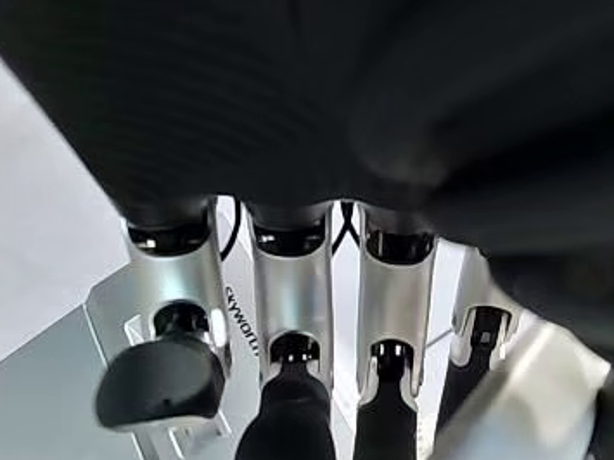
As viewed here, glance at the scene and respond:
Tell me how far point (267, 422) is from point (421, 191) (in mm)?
69

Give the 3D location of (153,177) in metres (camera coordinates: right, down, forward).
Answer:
(-0.023, -0.008, 0.091)

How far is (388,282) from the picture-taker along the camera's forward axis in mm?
125

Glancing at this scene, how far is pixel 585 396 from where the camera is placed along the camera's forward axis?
0.095 m

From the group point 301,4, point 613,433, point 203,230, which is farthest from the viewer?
point 203,230

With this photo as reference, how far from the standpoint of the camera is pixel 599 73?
5.4 centimetres

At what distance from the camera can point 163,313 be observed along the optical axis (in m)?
0.120

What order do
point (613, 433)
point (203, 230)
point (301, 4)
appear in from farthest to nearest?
point (203, 230), point (613, 433), point (301, 4)

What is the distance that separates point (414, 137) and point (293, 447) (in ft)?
0.245

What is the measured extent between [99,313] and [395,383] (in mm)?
352

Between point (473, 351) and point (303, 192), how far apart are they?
79 millimetres

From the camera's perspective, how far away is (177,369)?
0.364ft

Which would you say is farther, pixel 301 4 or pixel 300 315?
pixel 300 315

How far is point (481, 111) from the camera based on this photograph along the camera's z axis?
0.062 m

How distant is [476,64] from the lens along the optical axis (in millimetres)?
59

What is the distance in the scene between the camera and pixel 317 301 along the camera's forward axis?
0.137 meters

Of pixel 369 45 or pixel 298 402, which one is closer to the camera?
pixel 369 45

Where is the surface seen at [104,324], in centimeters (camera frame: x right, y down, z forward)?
(-14.9, 7.3, 42.9)

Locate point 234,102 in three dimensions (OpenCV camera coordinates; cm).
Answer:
(-0.9, -1.6, 7.5)

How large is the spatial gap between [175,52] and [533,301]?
0.183 feet

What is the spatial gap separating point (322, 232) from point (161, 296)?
0.038 metres

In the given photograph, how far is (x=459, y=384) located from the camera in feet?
0.457

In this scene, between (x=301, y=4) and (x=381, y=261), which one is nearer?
(x=301, y=4)
